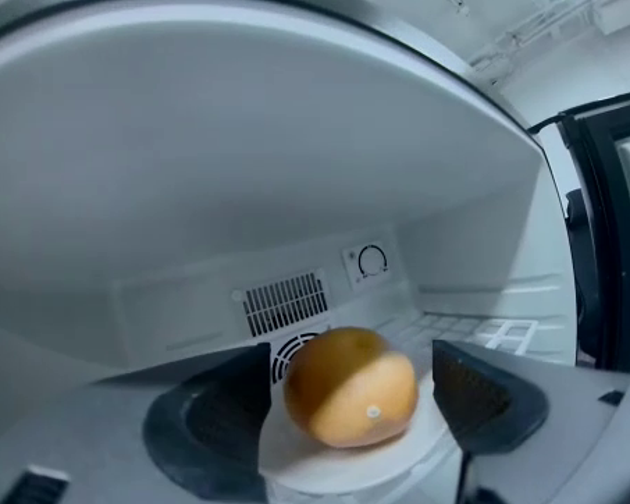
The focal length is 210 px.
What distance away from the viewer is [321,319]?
241 millimetres

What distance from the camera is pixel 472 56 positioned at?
1419 mm

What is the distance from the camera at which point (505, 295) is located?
16.0 centimetres

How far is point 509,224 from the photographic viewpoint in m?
0.14

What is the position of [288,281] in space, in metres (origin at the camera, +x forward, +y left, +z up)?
(0.235, 0.030, -0.033)

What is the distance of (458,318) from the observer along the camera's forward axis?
219mm

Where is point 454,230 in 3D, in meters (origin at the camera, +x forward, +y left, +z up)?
(0.200, -0.153, 0.023)

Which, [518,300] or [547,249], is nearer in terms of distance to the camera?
[547,249]

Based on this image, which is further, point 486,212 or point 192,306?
point 192,306

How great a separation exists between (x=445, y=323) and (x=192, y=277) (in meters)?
0.29

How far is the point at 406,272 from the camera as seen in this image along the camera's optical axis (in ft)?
0.93

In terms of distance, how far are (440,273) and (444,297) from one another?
0.03 meters

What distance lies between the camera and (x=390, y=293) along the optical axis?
27.7 centimetres

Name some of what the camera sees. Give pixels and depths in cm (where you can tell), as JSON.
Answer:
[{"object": "wire shelf", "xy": [466, 330]}, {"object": "small white plate", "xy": [324, 478]}, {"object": "round dial", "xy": [370, 259], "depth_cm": 27.3}, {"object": "vent grille", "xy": [285, 300], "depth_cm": 23.2}]

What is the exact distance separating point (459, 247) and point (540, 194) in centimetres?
10.1

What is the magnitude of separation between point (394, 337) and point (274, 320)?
142 mm

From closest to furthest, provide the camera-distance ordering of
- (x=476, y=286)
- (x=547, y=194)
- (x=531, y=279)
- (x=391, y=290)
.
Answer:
(x=547, y=194), (x=531, y=279), (x=476, y=286), (x=391, y=290)

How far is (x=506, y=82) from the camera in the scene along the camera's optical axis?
5.281 ft
